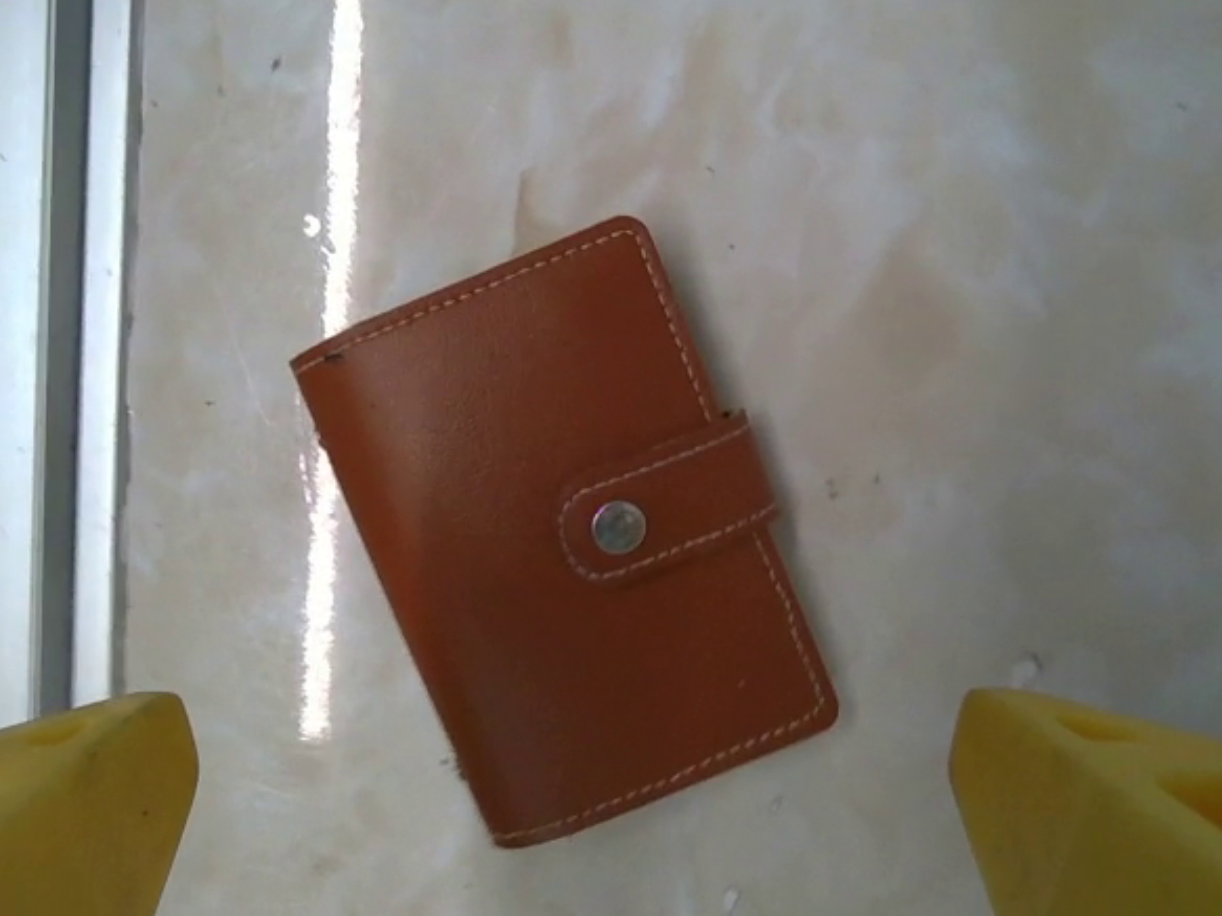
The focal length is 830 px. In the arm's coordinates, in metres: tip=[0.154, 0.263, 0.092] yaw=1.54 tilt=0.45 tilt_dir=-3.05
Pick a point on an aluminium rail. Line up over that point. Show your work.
Aluminium rail: pixel (5, 330)
Spot straight below the gripper: (591, 609)
Error right in the picture ≈ -0.122 m
Error up in the picture ≈ 0.054 m
Picture right, in the arm's axes = (cos(yaw), sin(yaw)) = (cos(1.54), sin(1.54)) = (0.031, 1.000)
Picture up, in the arm's axes = (-sin(yaw), cos(yaw)) = (-1.000, 0.031)
Move = error right · picture right + error up · picture up = -0.122 · (0.031, 1.000) + 0.054 · (-1.000, 0.031) = (-0.058, -0.120) m
Target = tip + move = (0.154, 0.263) + (-0.058, -0.120) = (0.096, 0.143) m
Length of the move = √((-0.058)² + (-0.120)²) = 0.133 m
Lined up before moving (within 0.02 m)? 0.133 ≥ 0.02, so no
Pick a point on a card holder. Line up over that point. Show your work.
Card holder: pixel (560, 539)
Spot straight below the gripper: (591, 609)
Error right in the picture ≈ -0.006 m
Error up in the picture ≈ 0.013 m
Picture right, in the arm's axes = (cos(yaw), sin(yaw)) = (cos(1.54), sin(1.54)) = (0.031, 1.000)
Picture up, in the arm's axes = (-sin(yaw), cos(yaw)) = (-1.000, 0.031)
Move = error right · picture right + error up · picture up = -0.006 · (0.031, 1.000) + 0.013 · (-1.000, 0.031) = (-0.013, -0.006) m
Target = tip + move = (0.154, 0.263) + (-0.013, -0.006) = (0.141, 0.257) m
Length of the move = √((-0.013)² + (-0.006)²) = 0.014 m
Lined up before moving (within 0.02 m)? 0.014 < 0.02, so yes
